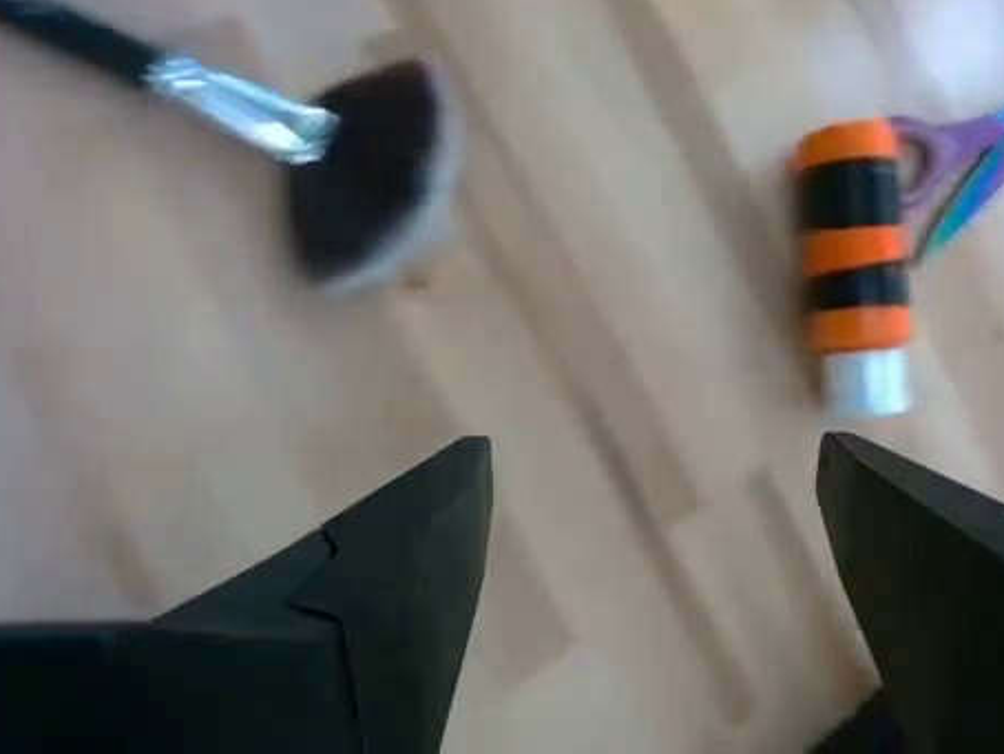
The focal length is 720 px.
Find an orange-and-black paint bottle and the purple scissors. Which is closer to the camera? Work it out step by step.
Orange-and-black paint bottle: pixel (845, 155), depth ≈ 24.2 cm
Purple scissors: pixel (989, 144), depth ≈ 29.4 cm
Comparison: 24.2 < 29.4
Closer: orange-and-black paint bottle
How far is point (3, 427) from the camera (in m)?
0.187
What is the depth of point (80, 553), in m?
0.191
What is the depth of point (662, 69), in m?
0.256
